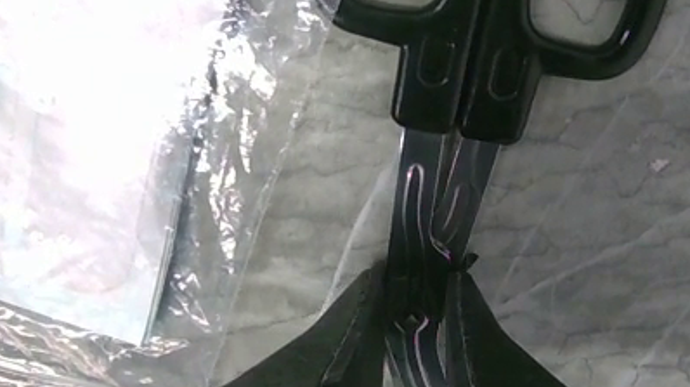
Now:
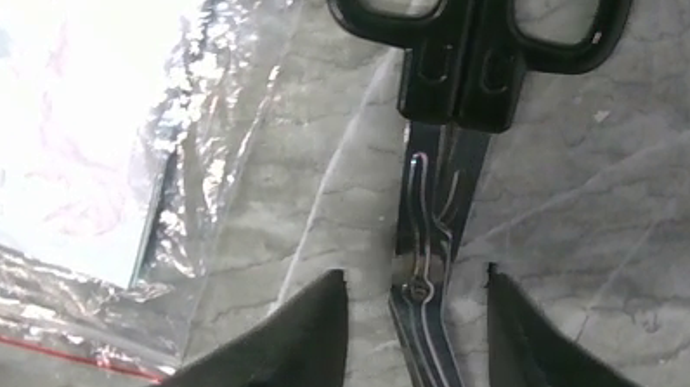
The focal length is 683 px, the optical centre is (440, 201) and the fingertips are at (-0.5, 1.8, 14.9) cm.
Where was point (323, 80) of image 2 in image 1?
[351, 129]
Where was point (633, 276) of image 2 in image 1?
[689, 333]
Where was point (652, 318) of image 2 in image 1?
out of view
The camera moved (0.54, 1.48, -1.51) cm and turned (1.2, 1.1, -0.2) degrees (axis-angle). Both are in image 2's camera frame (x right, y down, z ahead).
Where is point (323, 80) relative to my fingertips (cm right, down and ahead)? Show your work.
In image 1: (351, 129)
Lens distortion: small
Without the rotation = (351, 129) rotated by (-1.2, -1.1, 0.2) degrees = (338, 143)
Parallax in y = 143 - 80 = 63 px
Pixels from centre = 143 - 201 = -58 px
Depth = (focal length · move down - pixels from centre · move ahead) / parallax = (683 · 1.48 - (-58) · (-1.51)) / 63 = (1010.84 - 87.58) / 63 = 923.26 / 63 = 14.7 cm
Right of the camera = (x - centre x) · depth / focal length = (323 - 440) · 14.7 / 683 = -2.5 cm
Down from the camera = (y - centre y) · depth / focal length = (80 - 201) · 14.7 / 683 = -2.6 cm
Offset = (right, down, depth) - fingertips = (-2.5, -2.6, 14.7) - (-0.5, 1.8, 14.9) = (-2.0, -4.4, -0.2) cm
Would the fingertips close on that exact spot? no
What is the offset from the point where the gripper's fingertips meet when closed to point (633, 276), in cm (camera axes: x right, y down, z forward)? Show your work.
In image 1: (689, 333)
Lens distortion: small
Without the rotation = (689, 333) rotated by (-1.2, -1.1, 0.2) degrees = (675, 348)
Parallax in y = 348 - 276 = 72 px
Pixels from centre = 348 - 201 = 147 px
Depth = (focal length · move down - pixels from centre · move ahead) / parallax = (683 · 1.48 - 147 · (-1.51)) / 72 = (1010.84 - (-221.97)) / 72 = 1232.81 / 72 = 17.1 cm
Right of the camera = (x - centre x) · depth / focal length = (633 - 440) · 17.1 / 683 = 4.8 cm
Down from the camera = (y - centre y) · depth / focal length = (276 - 201) · 17.1 / 683 = 1.9 cm
Offset = (right, down, depth) - fingertips = (4.8, 1.9, 17.1) - (-0.5, 1.8, 14.9) = (5.3, 0.1, 2.2) cm
Would the fingertips close on that exact spot? no
